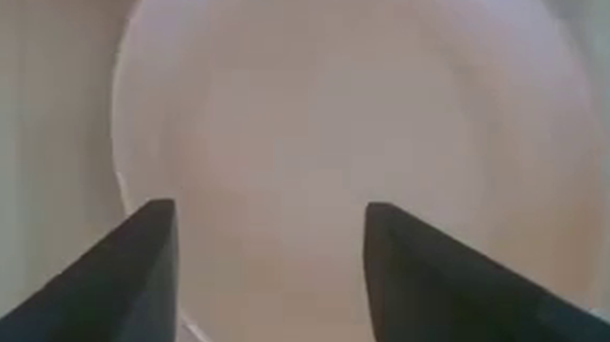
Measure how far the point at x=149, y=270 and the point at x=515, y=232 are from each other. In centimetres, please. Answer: About 31.8 cm.
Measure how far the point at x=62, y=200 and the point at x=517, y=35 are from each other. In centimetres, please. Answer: About 26.0 cm.
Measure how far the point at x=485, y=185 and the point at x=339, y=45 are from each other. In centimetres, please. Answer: About 10.6 cm.
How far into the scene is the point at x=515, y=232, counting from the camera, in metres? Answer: I'd estimate 0.372 m.
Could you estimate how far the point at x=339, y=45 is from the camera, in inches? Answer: It's 14.2 in away.
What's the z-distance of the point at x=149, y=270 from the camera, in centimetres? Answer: About 8.0 cm from the camera.
